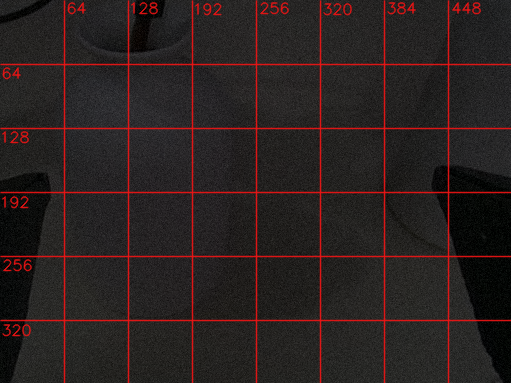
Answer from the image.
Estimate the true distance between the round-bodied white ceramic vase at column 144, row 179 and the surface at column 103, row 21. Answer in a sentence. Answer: Taking depth into account, the round-bodied white ceramic vase at column 144, row 179 and the surface at column 103, row 21 are 0.063 meters apart.
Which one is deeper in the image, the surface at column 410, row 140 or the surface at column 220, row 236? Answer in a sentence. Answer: From the camera's viewpoint, the farther of the surface at column 220, row 236 and the surface at column 410, row 140 is the surface at column 410, row 140.
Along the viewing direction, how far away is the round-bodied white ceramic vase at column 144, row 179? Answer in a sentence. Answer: The range from the camera to the round-bodied white ceramic vase at column 144, row 179 is 0.207 meters.
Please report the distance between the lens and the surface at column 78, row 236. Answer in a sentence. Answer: From the viewpoint of this photo, the surface at column 78, row 236 is 0.242 meters away.
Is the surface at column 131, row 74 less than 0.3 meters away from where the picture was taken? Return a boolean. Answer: true
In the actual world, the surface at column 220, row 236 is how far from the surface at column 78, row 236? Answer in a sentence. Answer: Measured in 3D, the distance from the surface at column 220, row 236 to the surface at column 78, row 236 is 0.062 meters.
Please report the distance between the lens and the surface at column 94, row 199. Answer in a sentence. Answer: The distance between the lens and the surface at column 94, row 199 is 0.217 meters.
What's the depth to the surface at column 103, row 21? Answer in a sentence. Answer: Looking through the camera, the surface at column 103, row 21 is about 0.209 meters away.
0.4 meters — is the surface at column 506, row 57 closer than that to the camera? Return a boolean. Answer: true
